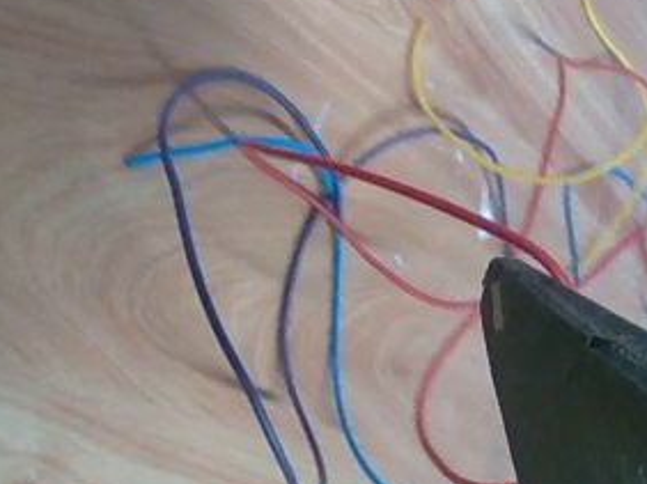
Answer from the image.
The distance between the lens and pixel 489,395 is 318 millimeters.
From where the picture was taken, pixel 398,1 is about 235 millimeters away.
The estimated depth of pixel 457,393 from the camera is 299 millimeters.
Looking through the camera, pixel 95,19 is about 160 millimeters away.
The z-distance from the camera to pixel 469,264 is 290 millimeters.
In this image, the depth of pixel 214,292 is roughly 200 millimeters.
